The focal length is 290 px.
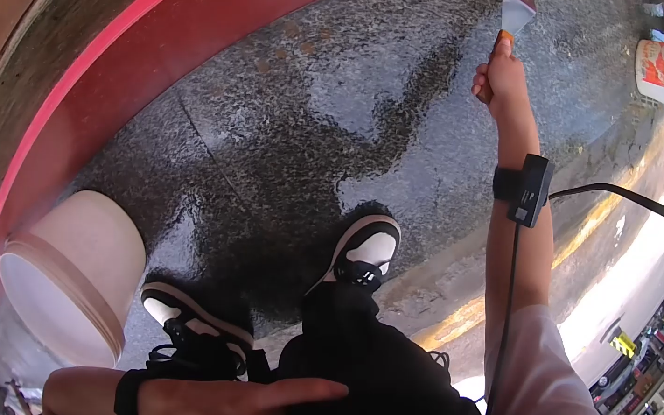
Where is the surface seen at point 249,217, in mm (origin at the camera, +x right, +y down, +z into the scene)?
(-134, 18, 449)

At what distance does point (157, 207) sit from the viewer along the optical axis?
411mm

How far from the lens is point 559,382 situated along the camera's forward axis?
134mm

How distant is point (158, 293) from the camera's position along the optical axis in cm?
45.1

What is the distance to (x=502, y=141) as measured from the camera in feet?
0.95

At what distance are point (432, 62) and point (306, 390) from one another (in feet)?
1.43

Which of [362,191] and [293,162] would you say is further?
[362,191]

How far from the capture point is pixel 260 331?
579mm

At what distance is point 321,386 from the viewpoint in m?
0.13

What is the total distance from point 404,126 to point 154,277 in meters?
0.54

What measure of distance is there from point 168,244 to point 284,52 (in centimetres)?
37.1

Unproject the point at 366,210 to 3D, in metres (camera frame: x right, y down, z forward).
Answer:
(0.058, 0.005, 0.481)

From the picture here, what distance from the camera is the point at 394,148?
0.44m

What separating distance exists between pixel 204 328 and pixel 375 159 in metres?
0.44

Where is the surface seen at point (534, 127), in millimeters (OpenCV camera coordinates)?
(234, -89, 262)

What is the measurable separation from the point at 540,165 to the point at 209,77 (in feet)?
1.36

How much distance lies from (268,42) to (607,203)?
140.6cm

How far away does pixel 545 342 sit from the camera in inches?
6.78

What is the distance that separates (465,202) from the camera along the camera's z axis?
1.664 feet

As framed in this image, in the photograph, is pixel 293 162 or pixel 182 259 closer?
pixel 293 162
